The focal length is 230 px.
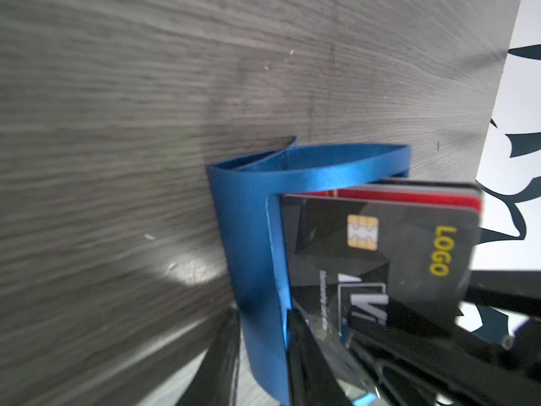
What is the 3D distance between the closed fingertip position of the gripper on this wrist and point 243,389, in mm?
45

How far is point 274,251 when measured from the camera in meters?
0.075

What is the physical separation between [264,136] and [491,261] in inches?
26.89

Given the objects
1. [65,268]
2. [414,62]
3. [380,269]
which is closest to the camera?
[65,268]

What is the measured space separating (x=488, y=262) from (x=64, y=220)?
736 mm

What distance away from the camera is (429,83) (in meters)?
0.192

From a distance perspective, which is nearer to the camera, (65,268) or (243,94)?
(65,268)

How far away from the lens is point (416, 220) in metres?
0.067

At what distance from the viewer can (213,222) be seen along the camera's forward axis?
8.2 centimetres

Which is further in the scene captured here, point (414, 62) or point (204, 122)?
point (414, 62)

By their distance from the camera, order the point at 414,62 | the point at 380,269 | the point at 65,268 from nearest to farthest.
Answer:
1. the point at 65,268
2. the point at 380,269
3. the point at 414,62

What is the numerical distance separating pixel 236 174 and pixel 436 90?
0.227 metres

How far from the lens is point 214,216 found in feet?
0.267

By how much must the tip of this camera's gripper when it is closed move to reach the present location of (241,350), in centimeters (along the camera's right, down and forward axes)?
(-0.8, 1.7, 1.3)

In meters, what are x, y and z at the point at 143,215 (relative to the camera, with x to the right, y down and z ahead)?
(-0.037, 0.003, 0.065)

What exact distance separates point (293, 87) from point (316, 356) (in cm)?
8.9

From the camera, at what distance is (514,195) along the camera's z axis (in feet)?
1.601

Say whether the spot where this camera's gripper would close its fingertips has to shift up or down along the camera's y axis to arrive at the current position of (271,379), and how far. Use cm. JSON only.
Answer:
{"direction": "down", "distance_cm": 2.0}

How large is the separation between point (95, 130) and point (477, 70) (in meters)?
0.420

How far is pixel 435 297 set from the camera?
7.3cm

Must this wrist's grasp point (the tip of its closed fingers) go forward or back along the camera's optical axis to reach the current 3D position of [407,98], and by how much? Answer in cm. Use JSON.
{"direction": "forward", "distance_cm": 7.3}

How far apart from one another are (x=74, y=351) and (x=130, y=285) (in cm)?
2.0

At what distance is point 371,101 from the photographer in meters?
0.135

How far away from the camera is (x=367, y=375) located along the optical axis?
0.302 feet

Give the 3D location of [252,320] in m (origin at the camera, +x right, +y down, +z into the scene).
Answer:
(-0.007, 0.043, 0.089)

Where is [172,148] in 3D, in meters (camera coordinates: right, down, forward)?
(-0.029, -0.015, 0.065)
